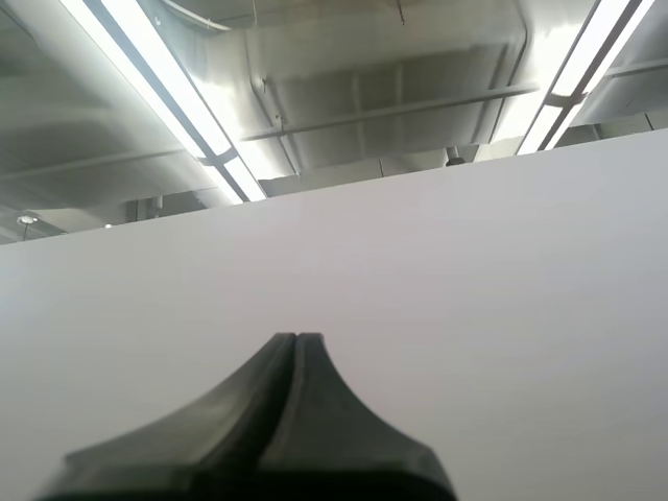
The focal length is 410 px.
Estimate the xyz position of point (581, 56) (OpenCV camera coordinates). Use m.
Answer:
(1.069, -0.857, 1.785)

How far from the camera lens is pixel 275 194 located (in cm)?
314.5

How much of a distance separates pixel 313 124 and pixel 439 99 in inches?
27.64

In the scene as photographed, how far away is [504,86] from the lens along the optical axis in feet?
7.05

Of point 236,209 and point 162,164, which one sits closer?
point 236,209

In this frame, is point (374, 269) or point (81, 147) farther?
point (81, 147)

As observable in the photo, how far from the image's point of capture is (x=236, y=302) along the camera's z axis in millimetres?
437

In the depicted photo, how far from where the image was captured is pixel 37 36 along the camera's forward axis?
1.60 meters

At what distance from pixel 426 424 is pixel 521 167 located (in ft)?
0.97

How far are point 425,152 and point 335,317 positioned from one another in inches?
105.80

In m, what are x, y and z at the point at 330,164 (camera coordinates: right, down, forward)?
(-0.075, -0.571, 2.731)

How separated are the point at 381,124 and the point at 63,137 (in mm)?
1645

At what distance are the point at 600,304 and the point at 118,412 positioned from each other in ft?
1.68

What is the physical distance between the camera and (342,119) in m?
2.26

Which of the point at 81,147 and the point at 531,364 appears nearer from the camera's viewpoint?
the point at 531,364

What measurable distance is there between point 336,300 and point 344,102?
1.87m

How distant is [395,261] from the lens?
44.1cm

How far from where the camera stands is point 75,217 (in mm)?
2921

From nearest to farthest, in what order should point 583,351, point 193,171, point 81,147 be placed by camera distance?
point 583,351 < point 81,147 < point 193,171

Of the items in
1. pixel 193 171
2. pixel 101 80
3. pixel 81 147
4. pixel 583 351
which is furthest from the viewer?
pixel 193 171

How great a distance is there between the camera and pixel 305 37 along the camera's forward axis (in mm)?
1742

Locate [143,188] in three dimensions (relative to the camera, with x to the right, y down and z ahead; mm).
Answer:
(-1261, -389, 2570)

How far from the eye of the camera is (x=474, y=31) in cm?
178.6
